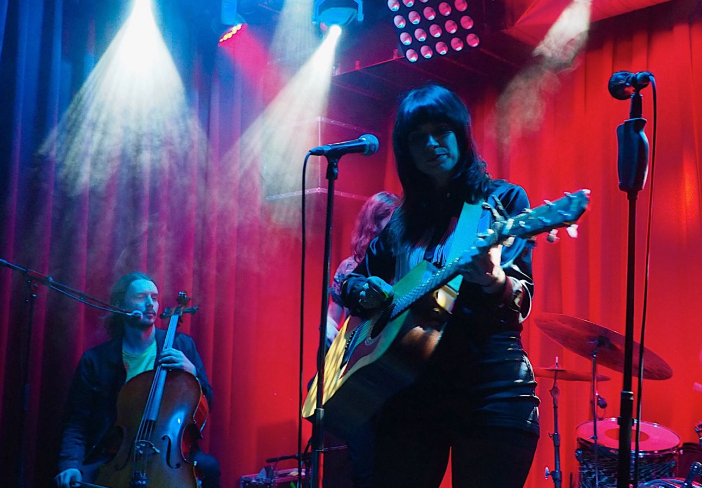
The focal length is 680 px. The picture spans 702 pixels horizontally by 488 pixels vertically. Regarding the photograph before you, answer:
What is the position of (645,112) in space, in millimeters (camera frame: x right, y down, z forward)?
(1953, -871, 4508)

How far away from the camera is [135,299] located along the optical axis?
13.1 ft

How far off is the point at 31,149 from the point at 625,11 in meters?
3.89

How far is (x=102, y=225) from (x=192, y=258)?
0.72 m

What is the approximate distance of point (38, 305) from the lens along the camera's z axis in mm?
4148

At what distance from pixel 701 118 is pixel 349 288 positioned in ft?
10.6

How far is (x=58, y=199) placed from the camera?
4340mm

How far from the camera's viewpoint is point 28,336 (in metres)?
3.58

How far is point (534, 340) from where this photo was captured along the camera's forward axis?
4988mm

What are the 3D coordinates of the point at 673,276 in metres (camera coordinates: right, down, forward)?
(2.04, 0.20, 4.30)

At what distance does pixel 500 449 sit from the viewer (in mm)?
1605

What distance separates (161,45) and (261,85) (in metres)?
0.94

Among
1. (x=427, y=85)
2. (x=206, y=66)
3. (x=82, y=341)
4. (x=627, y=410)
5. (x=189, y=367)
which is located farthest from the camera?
(x=206, y=66)

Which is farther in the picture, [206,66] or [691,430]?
[206,66]

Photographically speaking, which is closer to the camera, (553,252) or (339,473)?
(339,473)

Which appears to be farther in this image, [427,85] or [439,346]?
[427,85]

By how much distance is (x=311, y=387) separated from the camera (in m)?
2.30

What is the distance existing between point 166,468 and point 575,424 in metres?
2.80

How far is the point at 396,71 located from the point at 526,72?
1005 millimetres

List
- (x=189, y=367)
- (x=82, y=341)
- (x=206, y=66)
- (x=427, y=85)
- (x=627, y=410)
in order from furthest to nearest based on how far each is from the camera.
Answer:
(x=206, y=66)
(x=82, y=341)
(x=189, y=367)
(x=427, y=85)
(x=627, y=410)

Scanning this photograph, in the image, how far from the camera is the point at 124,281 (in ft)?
13.5

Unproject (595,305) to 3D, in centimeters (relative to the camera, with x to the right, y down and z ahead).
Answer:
(167, 42, 464)

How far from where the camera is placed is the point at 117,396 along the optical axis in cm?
362
